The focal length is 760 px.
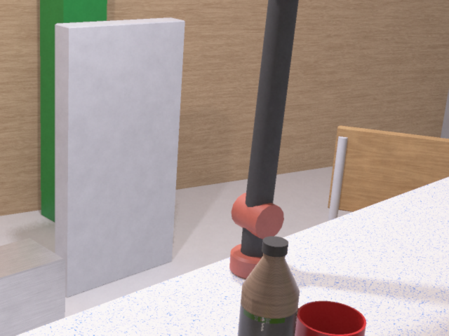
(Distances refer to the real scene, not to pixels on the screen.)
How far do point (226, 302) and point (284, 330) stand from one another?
27.7 cm

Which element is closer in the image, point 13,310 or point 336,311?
point 336,311

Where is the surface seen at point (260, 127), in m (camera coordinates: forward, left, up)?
(1.161, -0.055, 0.063)

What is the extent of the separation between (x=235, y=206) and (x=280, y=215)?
75 millimetres

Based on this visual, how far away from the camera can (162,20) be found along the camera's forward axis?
2.884m

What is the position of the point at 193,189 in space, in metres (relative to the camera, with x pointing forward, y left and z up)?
(4.135, 0.166, -0.117)

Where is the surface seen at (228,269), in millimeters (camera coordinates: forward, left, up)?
(1254, -6, -168)

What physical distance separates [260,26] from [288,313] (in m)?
3.345

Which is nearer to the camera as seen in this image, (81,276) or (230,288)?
(230,288)

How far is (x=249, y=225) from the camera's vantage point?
1197 millimetres

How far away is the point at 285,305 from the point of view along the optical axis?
2.844 feet

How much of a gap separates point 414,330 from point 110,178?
1925 mm

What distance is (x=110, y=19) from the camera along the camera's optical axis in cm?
359.8

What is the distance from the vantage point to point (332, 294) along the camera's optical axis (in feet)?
3.922

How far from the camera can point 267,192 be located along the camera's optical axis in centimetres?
119.0

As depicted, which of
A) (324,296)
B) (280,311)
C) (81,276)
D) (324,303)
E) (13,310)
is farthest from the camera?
(81,276)

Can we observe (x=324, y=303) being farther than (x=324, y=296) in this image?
No

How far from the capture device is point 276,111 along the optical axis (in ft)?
3.775

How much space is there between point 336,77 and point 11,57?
1.957 metres

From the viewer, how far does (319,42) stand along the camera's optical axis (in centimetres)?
434.2

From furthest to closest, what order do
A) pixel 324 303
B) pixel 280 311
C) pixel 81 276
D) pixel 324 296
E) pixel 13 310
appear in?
pixel 81 276
pixel 13 310
pixel 324 296
pixel 324 303
pixel 280 311

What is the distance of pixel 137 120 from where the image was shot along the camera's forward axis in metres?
2.899

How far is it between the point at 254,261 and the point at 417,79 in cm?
392.6
